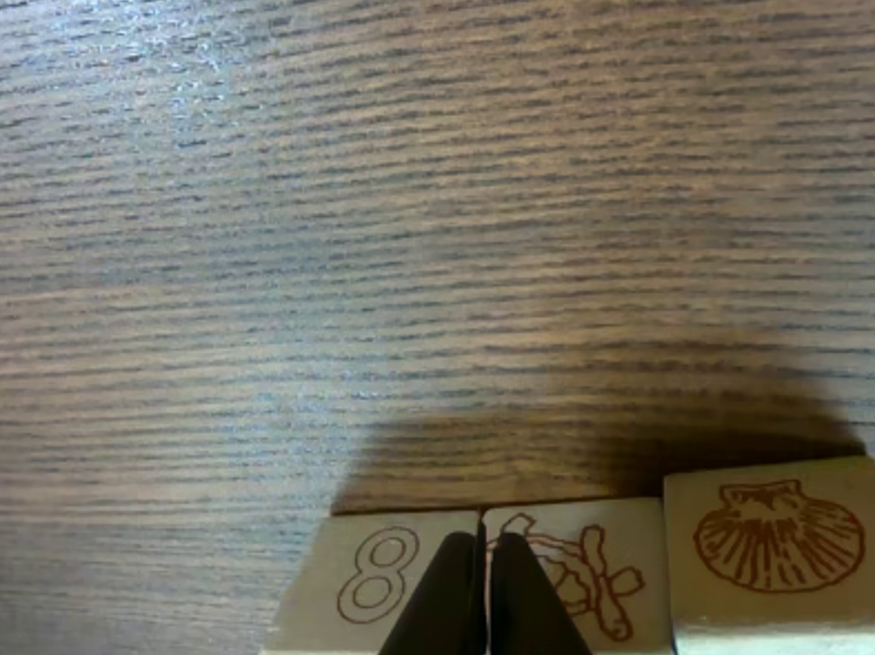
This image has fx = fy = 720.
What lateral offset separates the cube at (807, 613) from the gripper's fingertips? right 3.7 centimeters
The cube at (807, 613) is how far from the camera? 8.2 centimeters
